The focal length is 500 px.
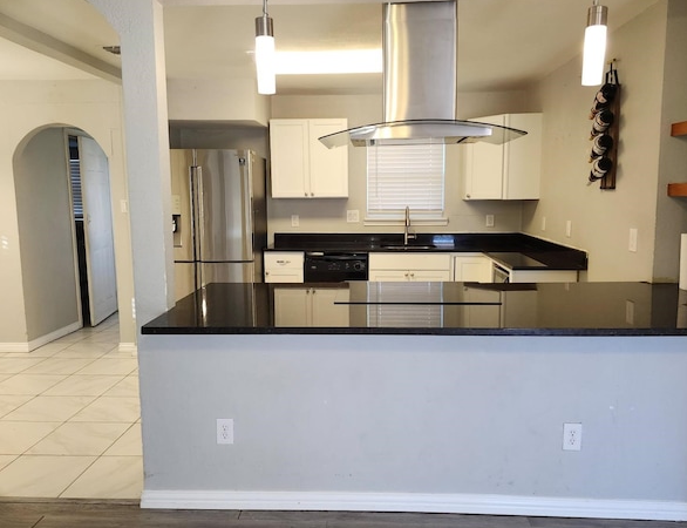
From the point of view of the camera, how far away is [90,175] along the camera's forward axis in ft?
17.4

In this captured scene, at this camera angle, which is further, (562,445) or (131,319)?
(131,319)

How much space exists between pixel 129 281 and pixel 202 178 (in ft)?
3.63

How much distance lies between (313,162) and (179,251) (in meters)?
1.48

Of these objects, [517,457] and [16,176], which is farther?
[16,176]

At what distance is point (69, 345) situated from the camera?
472 cm

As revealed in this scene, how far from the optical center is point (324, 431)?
2130 mm

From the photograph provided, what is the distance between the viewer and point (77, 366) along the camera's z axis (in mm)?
4114

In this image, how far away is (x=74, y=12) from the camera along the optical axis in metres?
2.63

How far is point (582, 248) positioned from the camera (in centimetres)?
349

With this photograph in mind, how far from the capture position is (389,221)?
5.08 m

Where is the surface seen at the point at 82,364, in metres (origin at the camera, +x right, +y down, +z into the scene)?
(-2.20, 0.84, 4.17)

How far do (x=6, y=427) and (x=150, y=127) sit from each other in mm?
2246

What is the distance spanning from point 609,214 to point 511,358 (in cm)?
156

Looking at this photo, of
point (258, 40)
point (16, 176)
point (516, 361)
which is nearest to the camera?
point (258, 40)

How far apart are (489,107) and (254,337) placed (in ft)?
12.4

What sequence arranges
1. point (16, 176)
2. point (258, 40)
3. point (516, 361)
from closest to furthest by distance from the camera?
point (258, 40) < point (516, 361) < point (16, 176)

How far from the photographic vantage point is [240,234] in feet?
13.9

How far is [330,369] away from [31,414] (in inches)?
91.5

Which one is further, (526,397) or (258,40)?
(526,397)

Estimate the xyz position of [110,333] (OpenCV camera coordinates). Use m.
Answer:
(-2.41, 0.72, 5.13)

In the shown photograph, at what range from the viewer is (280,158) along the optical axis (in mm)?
4673

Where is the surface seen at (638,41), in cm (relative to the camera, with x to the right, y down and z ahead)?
(161, -121, 271)
